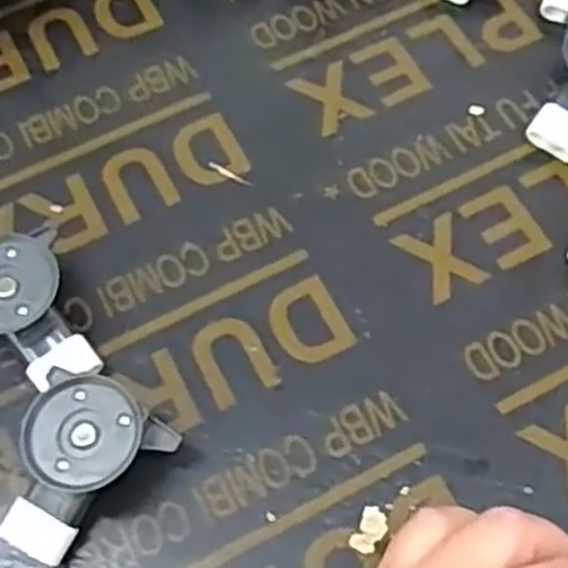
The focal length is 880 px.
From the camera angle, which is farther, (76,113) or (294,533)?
(76,113)

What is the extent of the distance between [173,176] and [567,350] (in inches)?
7.38

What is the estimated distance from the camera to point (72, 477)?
0.317 m

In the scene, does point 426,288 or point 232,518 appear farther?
point 426,288

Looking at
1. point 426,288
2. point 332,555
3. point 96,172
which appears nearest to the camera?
point 332,555

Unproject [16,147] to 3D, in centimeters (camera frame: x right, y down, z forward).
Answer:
(-12.4, -6.3, 41.7)

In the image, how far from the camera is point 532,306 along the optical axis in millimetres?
363

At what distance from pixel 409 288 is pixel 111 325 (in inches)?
4.95

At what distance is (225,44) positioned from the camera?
1.440 ft

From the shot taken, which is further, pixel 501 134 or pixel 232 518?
pixel 501 134

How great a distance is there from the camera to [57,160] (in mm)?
412

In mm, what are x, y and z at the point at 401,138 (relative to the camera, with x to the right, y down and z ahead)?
(54, -66, 406)

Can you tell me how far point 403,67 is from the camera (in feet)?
1.393

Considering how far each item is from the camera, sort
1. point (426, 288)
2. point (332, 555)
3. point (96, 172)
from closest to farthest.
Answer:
point (332, 555) < point (426, 288) < point (96, 172)

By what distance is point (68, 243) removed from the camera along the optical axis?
1.262ft

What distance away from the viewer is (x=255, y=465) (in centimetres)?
33.9

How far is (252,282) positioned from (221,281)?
13 mm

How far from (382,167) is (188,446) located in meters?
0.153

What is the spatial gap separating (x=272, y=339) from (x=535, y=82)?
0.179m

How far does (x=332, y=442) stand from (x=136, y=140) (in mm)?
171

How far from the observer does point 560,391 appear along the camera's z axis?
34.5 centimetres

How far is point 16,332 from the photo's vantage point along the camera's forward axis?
1.141 ft

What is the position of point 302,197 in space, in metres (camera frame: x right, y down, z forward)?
(0.008, -0.039, 0.395)
